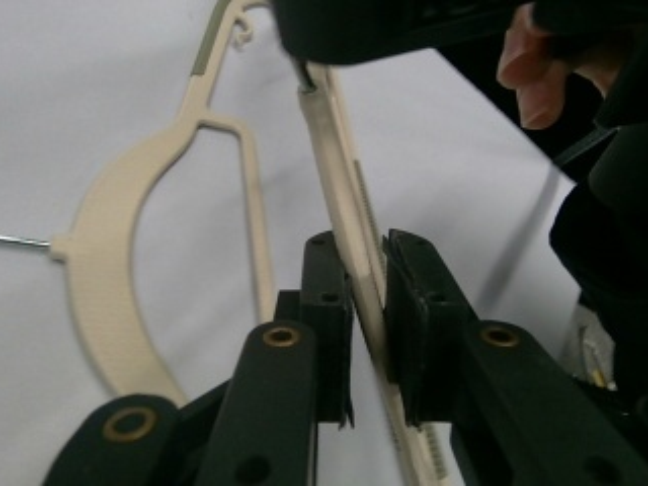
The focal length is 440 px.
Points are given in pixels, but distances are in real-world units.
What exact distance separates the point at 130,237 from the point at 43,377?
2.09 inches

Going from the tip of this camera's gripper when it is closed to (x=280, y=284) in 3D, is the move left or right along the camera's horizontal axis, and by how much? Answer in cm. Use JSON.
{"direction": "left", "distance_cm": 2.6}

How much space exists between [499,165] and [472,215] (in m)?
0.077

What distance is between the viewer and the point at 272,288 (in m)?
0.174

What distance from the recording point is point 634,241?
0.583 feet

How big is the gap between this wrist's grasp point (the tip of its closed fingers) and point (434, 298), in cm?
3.9

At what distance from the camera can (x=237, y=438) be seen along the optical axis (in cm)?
5.1

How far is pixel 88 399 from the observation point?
0.410ft

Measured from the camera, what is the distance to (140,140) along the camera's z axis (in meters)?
0.180

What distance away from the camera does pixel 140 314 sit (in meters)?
0.145

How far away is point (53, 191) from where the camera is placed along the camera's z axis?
15.1 cm

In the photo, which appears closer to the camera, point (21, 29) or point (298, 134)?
point (21, 29)

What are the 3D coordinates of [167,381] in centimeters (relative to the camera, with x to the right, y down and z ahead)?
(-4.9, 4.3, 13.5)

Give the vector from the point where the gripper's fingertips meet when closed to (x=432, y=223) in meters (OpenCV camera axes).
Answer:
(0.053, -0.018, 0.136)

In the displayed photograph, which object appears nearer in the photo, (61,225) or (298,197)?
(61,225)

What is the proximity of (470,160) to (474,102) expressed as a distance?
3.34 inches

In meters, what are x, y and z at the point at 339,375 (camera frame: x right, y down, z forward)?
(0.003, 0.024, 0.079)

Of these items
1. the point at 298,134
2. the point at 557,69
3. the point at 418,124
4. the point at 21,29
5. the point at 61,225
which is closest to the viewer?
the point at 557,69

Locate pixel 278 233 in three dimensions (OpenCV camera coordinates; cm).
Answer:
(-2.0, -0.4, 19.1)

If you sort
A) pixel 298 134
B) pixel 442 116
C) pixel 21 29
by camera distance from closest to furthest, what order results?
pixel 21 29 → pixel 298 134 → pixel 442 116

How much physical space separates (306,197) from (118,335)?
0.107 metres

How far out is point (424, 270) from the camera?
85 millimetres

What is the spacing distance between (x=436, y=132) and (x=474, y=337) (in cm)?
26.0

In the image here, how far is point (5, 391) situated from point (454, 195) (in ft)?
0.796

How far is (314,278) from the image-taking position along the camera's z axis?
0.087 metres

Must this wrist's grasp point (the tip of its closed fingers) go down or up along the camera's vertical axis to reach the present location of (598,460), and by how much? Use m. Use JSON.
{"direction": "down", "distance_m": 0.016}

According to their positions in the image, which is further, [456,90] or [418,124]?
[456,90]
